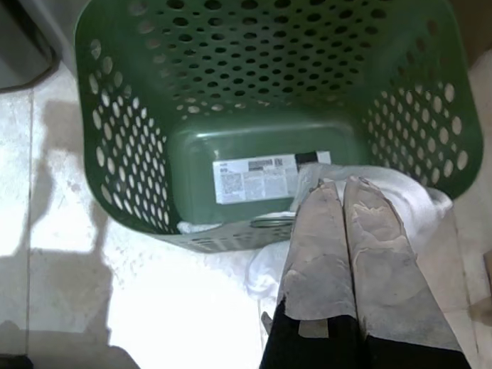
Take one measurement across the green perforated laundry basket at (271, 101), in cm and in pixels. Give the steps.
Actual span ≈ 38.3 cm
Edges: (84, 122), (467, 81)
Span in the image = √((467 - 84)² + (122 - 81)²) = 385 px
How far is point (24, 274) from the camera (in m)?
0.663
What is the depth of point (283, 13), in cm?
52.1
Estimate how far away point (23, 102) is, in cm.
72.1
